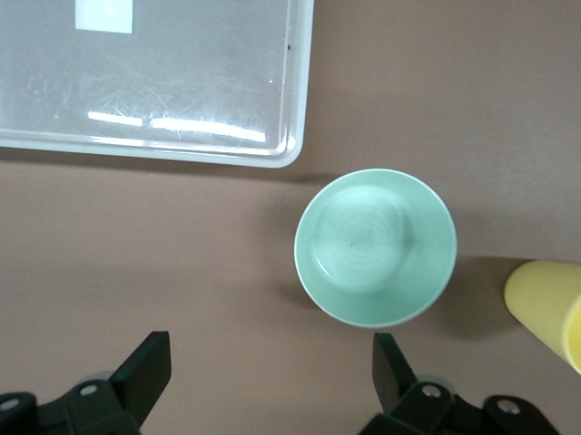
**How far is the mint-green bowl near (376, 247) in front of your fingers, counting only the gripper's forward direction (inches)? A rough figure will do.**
6 in along the approach axis.

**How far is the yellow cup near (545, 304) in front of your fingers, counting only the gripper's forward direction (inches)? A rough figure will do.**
3 in along the approach axis.

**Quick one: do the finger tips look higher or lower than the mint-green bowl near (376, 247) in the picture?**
The finger tips are lower in the picture.

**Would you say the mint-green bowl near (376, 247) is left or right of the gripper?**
Right!

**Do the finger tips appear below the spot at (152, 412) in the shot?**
No.

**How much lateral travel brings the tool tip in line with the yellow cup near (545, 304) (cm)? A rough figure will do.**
Maybe 19 cm right.

